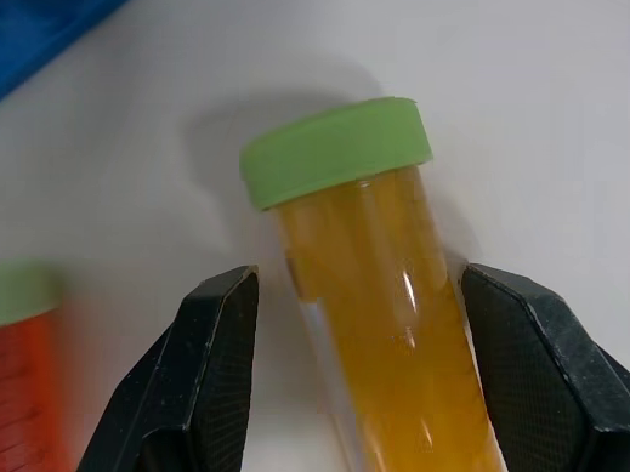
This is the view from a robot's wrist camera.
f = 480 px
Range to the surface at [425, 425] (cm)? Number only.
8.8
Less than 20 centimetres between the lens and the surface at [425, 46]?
Yes
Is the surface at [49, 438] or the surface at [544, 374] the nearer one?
surface at [544, 374]
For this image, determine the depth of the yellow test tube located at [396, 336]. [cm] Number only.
8.7
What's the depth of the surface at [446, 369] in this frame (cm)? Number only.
8.9
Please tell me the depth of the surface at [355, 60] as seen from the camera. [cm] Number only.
10.2
